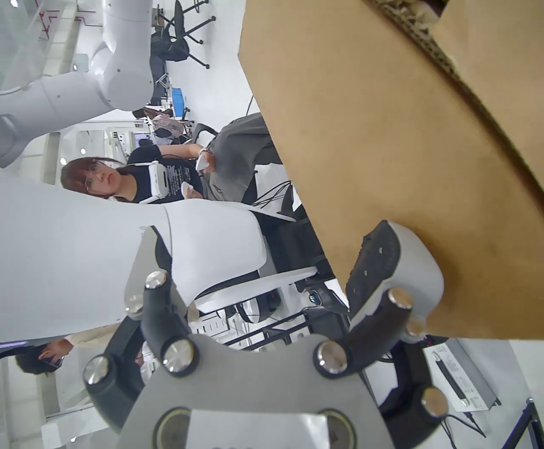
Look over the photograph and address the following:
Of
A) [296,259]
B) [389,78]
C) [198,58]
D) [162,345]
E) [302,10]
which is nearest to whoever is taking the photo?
[162,345]

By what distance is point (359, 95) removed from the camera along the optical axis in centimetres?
9.9

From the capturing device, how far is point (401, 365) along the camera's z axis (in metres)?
0.067

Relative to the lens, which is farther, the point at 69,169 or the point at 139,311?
the point at 69,169

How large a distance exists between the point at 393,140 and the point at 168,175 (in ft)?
3.593

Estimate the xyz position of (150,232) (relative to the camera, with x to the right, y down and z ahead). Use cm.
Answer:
(-5.9, 0.8, 10.3)

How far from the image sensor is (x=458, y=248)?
0.074 meters

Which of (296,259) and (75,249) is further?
(296,259)

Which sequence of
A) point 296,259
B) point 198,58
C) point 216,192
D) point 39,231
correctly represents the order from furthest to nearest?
point 198,58
point 216,192
point 296,259
point 39,231

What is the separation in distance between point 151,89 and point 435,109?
0.523m

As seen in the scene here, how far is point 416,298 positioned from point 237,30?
2396 millimetres

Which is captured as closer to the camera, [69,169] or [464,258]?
[464,258]

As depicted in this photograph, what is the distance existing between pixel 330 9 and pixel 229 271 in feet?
1.205

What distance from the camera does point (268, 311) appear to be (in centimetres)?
186.1

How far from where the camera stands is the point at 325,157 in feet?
0.431

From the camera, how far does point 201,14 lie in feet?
7.743

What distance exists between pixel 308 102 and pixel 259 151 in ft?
2.199

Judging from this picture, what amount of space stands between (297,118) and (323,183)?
0.053 m

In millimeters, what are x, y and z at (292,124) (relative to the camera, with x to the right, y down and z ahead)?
(21, -73, 156)

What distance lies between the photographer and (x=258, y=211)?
22.90 inches

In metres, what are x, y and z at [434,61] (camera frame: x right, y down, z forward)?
(0.061, -0.057, 0.065)

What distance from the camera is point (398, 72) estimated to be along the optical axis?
0.079 meters

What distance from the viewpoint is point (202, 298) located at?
0.390 meters
